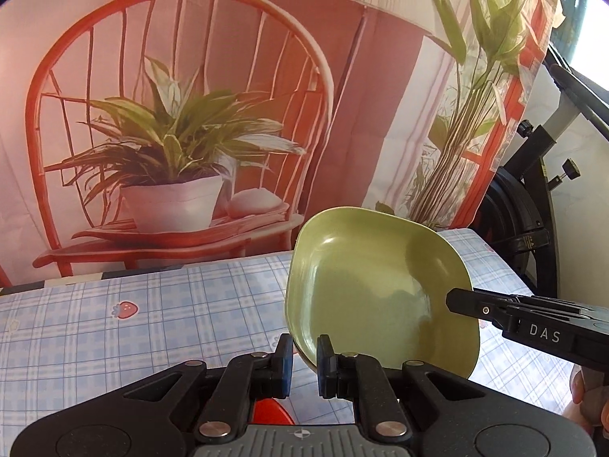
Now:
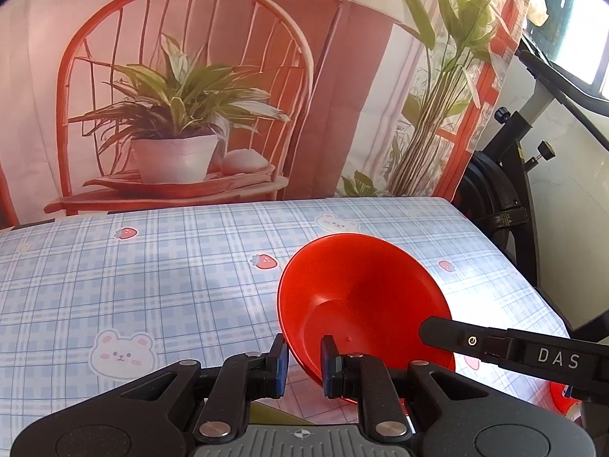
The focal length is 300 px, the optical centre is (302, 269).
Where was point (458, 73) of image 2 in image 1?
[488, 89]
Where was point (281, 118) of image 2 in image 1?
[296, 152]
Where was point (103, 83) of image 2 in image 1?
[78, 124]
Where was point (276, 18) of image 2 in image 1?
[288, 31]
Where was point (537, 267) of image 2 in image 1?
[557, 292]
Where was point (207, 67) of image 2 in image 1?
[205, 95]
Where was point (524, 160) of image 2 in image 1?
[548, 178]
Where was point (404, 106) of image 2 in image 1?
[431, 129]
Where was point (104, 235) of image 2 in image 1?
[100, 313]
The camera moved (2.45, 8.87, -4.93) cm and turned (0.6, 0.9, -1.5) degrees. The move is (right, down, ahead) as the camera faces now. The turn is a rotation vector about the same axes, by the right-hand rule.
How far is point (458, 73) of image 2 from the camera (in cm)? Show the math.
Same point in image 1: (488, 89)
Lens distortion: too large to triangulate
Depth ≈ 46.4 cm
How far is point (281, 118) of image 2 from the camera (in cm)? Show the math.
Same point in image 1: (296, 152)
Lens distortion: too large to triangulate
Depth ≈ 45.5 cm
